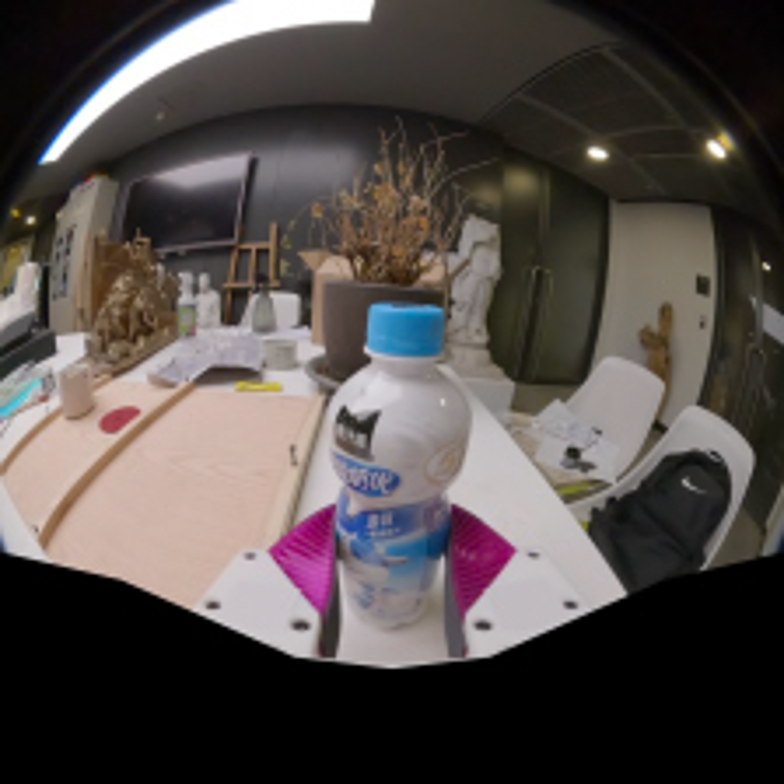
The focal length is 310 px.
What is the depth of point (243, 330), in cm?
103.3
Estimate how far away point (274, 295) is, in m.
1.72
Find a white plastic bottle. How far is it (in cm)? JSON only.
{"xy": [400, 425], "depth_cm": 9.3}
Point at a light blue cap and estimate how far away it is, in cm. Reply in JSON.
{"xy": [393, 327], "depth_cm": 9.4}
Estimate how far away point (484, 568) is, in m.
0.09
